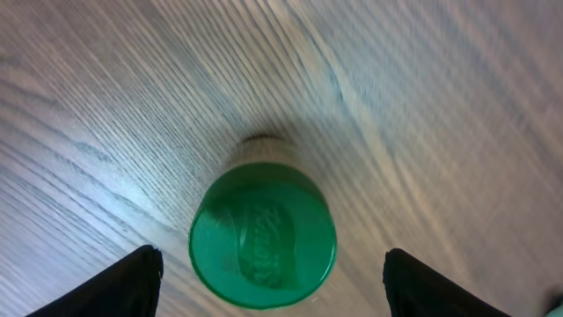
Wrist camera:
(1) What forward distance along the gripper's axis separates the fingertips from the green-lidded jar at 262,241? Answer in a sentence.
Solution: The along-axis distance from the fingertips to the green-lidded jar at 262,241 works out to 2.2 cm.
